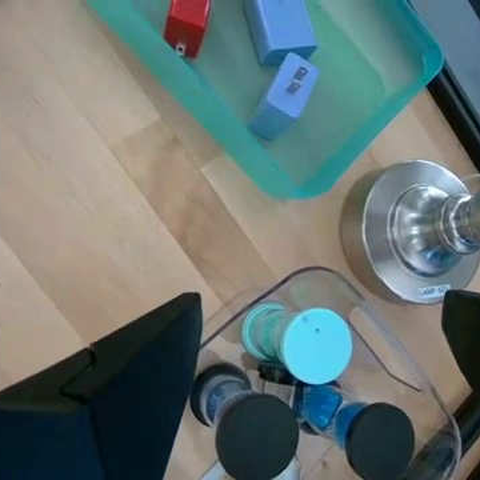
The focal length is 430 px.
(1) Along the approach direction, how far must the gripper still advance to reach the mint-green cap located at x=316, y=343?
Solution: 0.119m
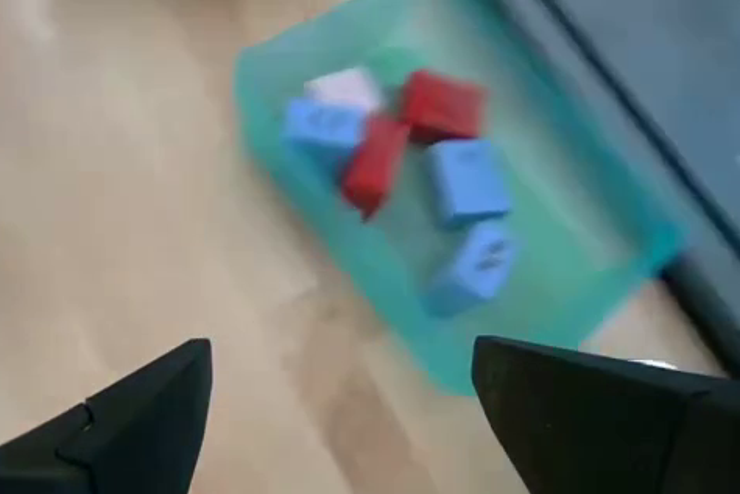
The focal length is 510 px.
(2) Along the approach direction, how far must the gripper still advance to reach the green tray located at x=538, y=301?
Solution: 0.235m
